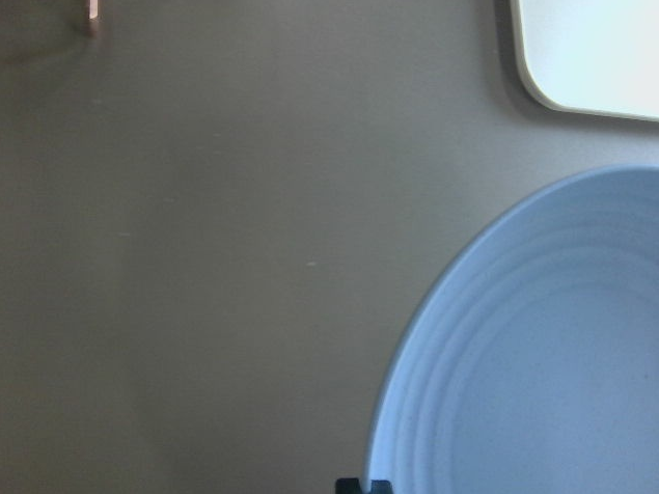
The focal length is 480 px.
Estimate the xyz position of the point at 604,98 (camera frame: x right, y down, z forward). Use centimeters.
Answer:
(20.3, -11.0, 35.6)

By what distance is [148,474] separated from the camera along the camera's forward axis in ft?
0.721

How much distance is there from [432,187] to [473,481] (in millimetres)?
170

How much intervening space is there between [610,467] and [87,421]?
0.221m

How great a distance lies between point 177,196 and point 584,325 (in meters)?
0.192

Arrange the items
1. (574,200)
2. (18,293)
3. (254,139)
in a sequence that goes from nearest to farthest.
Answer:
(574,200)
(18,293)
(254,139)

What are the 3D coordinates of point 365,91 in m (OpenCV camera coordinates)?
(0.022, -0.092, 0.287)

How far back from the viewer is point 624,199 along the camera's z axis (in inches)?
7.28

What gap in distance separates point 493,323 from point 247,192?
0.139 m

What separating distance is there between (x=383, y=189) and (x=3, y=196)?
0.189 metres

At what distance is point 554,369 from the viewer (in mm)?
187

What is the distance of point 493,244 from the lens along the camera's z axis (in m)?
0.171

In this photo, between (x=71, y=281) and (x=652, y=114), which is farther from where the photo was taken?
(x=652, y=114)

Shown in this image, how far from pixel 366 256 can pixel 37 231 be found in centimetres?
16.3

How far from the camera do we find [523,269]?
0.184m

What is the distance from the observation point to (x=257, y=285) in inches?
9.80

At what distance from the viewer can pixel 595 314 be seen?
193mm

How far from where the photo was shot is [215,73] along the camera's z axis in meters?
0.256

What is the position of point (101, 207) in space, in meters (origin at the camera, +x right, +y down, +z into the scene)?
(-0.107, -0.019, 0.227)

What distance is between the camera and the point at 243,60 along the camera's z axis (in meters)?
0.262

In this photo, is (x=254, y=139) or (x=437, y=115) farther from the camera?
(x=437, y=115)

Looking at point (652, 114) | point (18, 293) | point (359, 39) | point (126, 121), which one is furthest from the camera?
point (652, 114)

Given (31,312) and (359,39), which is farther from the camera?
(359,39)
